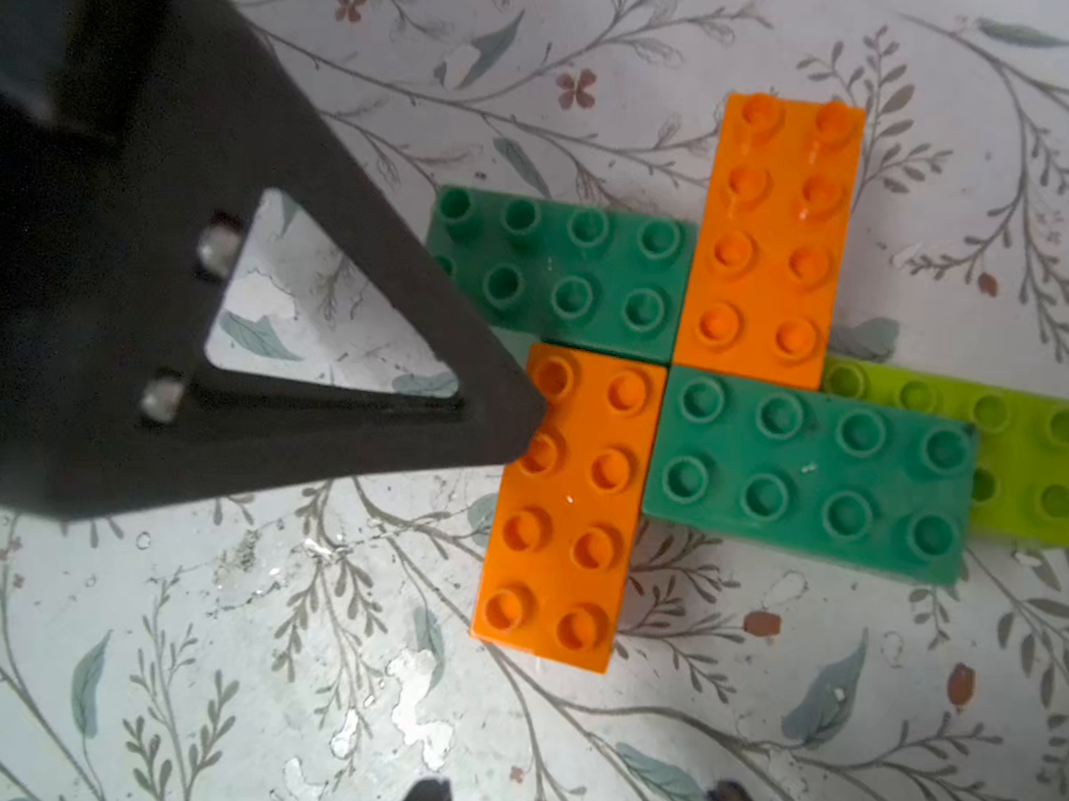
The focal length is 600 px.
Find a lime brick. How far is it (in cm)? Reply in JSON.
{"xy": [1037, 432], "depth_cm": 14.1}
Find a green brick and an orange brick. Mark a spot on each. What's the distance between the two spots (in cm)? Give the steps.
Green brick: pixel (824, 477), depth ≈ 13.0 cm
Orange brick: pixel (776, 218), depth ≈ 14.1 cm
Difference in the image plane ≈ 5.8 cm
Depth difference = 14.1 - 13.0 = 1.1 cm
Straight-line distance = √(difference in the image plane² + depth difference²) = √(5.8² + 1.1²) = 5.9 cm
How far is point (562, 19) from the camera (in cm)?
19.4
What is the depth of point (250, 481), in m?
0.089
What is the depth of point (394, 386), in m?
0.181
